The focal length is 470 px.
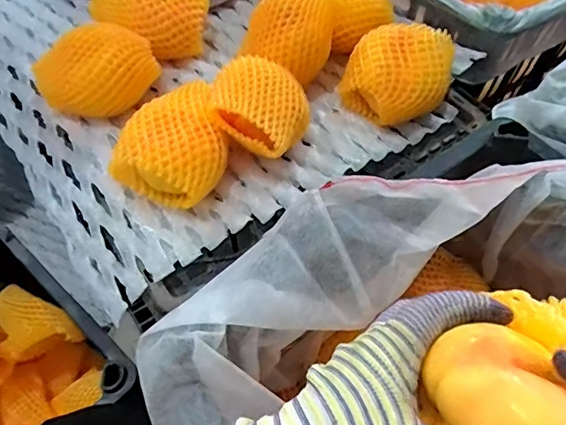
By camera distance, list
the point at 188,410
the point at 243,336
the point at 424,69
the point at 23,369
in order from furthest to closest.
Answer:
the point at 23,369, the point at 424,69, the point at 243,336, the point at 188,410

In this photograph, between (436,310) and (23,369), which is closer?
(436,310)

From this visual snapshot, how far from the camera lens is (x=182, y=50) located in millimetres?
487

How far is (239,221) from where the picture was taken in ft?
1.247

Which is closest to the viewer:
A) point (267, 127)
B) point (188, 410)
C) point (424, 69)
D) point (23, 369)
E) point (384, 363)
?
point (384, 363)

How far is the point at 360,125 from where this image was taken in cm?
45.4

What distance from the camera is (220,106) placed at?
0.367 m

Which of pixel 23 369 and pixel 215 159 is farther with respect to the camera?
pixel 23 369

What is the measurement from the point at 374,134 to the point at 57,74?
300mm

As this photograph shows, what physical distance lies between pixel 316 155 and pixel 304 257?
0.130 metres

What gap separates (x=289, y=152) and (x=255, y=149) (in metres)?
0.055

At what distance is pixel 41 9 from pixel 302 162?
379mm

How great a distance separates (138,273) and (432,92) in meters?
0.305

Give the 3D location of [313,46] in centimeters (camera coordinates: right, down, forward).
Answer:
(2.8, -15.7, 43.9)

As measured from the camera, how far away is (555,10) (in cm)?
48.7

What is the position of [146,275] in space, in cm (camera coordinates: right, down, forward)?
(-10.7, 4.9, 36.4)

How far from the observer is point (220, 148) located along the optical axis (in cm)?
38.8

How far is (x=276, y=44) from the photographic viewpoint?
1.436 ft

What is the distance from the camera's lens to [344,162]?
1.372 feet

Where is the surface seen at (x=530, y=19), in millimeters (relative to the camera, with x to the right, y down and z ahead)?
(256, -200, 481)

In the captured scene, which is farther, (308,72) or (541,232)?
(308,72)

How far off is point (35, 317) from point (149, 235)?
0.326 meters

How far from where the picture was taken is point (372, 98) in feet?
1.422
